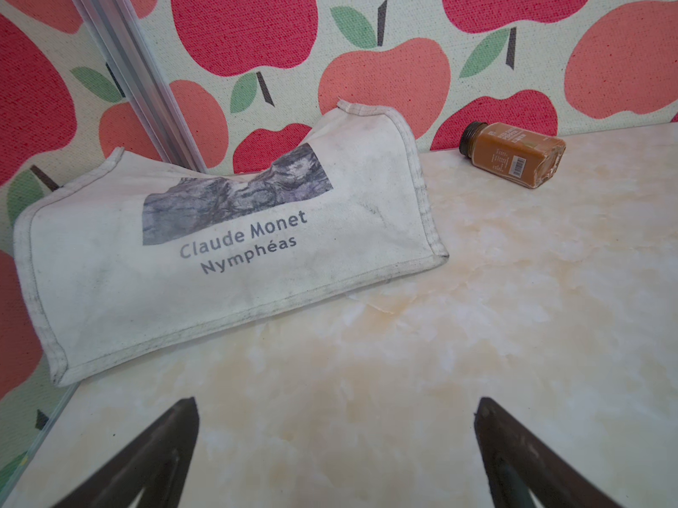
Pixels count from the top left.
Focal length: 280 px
The straight-line distance between the tote bag at (220, 246) and the spice jar at (511, 153) is 0.327 metres.
The camera is separated from the spice jar at (511, 153) by 0.329 metres.
The Euclidean distance from pixel (462, 24) to pixel (221, 226) measures 0.376 metres.
The camera sees the tote bag at (220, 246) at a depth of 0.234 metres.
